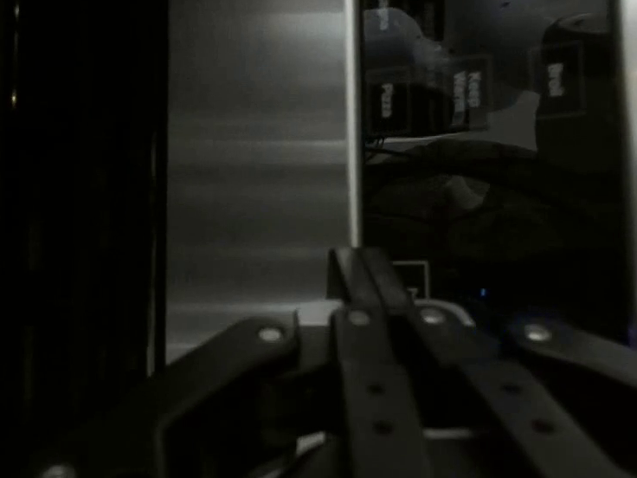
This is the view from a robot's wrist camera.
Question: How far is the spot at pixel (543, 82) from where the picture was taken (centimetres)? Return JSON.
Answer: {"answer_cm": 16.8}

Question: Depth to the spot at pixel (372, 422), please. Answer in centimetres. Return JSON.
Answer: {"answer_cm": 9.2}

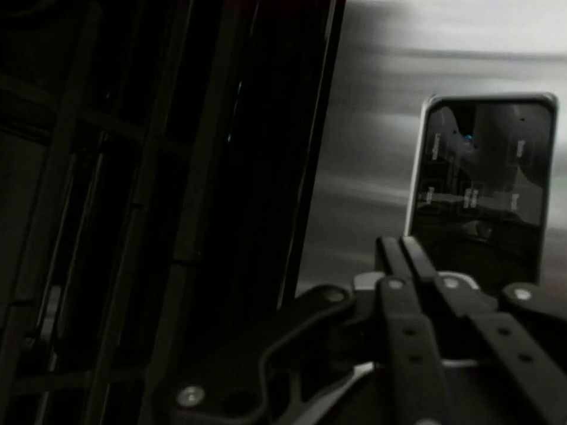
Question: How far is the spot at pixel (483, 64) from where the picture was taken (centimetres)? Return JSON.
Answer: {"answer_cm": 22.8}

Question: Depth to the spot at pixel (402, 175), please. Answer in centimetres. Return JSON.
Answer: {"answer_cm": 24.1}

